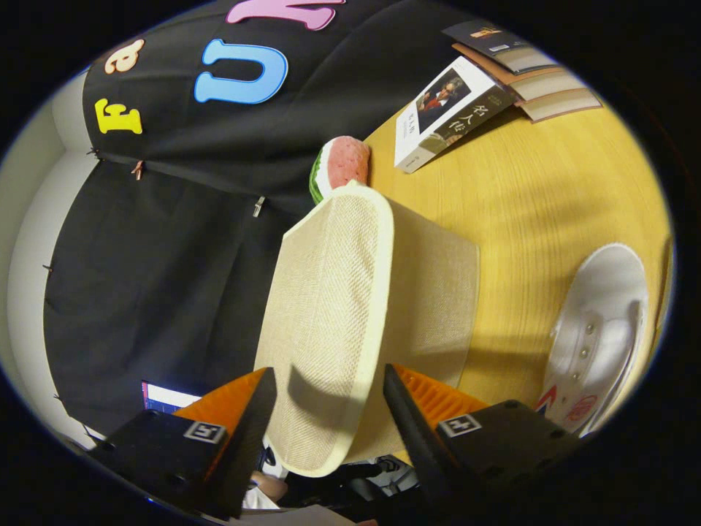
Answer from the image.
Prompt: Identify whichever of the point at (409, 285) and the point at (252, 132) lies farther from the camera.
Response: The point at (252, 132)

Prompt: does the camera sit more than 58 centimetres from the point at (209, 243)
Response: Yep

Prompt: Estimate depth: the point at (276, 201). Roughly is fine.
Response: 105 centimetres

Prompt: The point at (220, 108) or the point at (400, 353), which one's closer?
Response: The point at (400, 353)

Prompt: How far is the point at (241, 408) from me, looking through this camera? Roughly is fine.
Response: 8 centimetres

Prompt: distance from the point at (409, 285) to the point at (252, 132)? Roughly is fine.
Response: 87 centimetres

